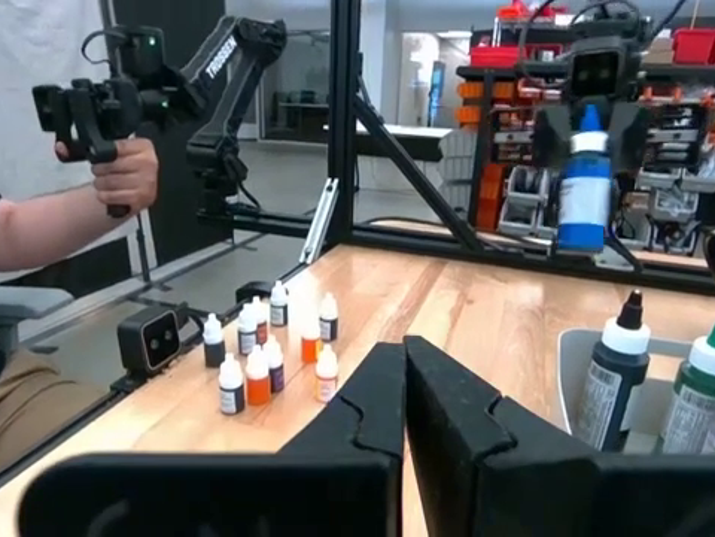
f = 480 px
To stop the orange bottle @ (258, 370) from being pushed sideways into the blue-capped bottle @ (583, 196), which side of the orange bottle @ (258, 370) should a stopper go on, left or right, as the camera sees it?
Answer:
right
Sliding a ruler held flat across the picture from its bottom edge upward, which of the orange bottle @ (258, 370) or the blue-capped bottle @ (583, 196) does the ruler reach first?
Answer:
the orange bottle
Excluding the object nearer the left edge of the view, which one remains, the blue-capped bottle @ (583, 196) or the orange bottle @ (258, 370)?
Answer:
the blue-capped bottle
